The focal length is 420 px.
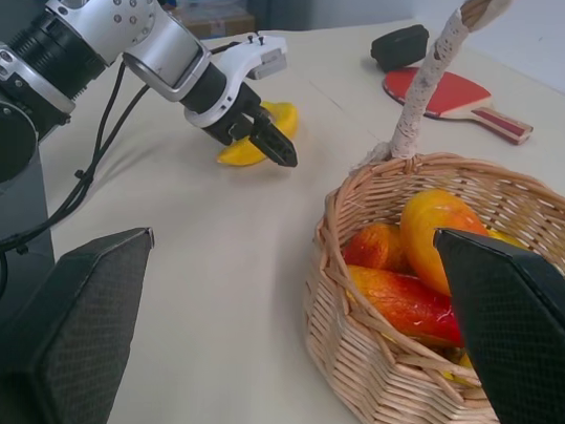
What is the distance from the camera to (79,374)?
0.062 meters

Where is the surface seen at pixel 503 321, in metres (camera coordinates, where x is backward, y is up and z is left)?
(-0.075, -0.020, -0.040)

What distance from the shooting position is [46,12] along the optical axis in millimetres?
278

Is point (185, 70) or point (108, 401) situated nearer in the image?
point (108, 401)

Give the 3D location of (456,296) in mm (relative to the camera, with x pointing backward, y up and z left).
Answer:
(-94, -19, -39)

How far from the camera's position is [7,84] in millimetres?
269

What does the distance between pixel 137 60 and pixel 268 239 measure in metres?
0.184

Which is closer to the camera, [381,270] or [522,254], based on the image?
[522,254]

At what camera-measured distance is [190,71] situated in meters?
0.337

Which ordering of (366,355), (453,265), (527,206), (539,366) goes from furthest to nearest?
(527,206), (366,355), (453,265), (539,366)

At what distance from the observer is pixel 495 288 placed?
0.078m

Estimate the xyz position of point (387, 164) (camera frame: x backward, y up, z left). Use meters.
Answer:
(-0.311, 0.036, -0.077)

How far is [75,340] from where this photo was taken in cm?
6.1

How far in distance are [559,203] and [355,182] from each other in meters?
0.156

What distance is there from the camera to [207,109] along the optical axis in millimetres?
366

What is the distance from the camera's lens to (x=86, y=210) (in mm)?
389

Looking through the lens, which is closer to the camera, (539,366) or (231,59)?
(539,366)

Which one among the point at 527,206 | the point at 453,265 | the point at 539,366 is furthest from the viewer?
the point at 527,206

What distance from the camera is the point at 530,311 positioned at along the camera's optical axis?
0.068 meters

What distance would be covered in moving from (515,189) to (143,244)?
1.037ft

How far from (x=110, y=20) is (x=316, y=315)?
24.6cm

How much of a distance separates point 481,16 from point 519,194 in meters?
0.156

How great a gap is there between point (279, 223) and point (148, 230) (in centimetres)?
29.8
